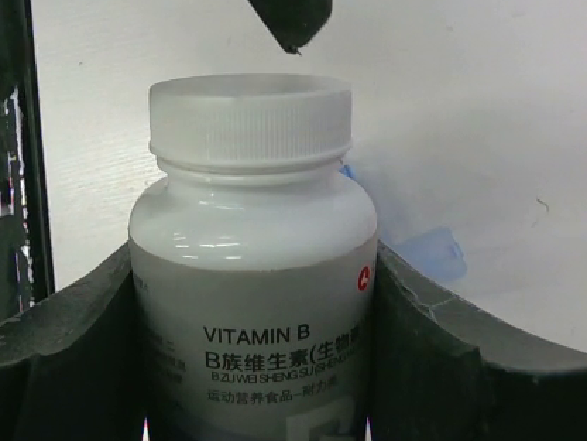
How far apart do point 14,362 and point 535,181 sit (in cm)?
32.4

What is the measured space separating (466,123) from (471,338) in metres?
0.28

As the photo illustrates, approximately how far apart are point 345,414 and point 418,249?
23.1 centimetres

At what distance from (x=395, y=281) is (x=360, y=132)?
0.813 ft

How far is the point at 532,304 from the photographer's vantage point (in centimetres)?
32.4

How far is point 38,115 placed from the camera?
364 mm

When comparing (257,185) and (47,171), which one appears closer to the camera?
(257,185)

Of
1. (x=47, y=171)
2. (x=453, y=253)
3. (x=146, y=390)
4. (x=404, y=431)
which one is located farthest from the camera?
(x=47, y=171)

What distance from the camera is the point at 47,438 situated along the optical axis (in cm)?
7.0

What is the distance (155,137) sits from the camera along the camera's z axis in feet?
0.32

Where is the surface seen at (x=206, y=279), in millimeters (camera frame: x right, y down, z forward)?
(-15, 10, 92)

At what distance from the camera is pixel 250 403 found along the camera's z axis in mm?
100

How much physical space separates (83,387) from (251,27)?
0.32m

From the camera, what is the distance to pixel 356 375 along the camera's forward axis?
0.365 feet

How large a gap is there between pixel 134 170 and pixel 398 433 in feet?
0.94

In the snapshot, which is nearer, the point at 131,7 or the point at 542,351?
the point at 542,351

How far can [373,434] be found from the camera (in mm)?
127

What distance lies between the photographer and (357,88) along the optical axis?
349 millimetres

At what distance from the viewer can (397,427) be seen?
10.4cm

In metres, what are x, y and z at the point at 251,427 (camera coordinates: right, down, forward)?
(-0.008, 0.037, 0.102)

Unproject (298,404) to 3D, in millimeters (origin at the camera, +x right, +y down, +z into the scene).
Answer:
(1, 33, 103)

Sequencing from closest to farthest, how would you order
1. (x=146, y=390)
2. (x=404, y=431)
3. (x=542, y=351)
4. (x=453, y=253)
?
1. (x=542, y=351)
2. (x=404, y=431)
3. (x=146, y=390)
4. (x=453, y=253)
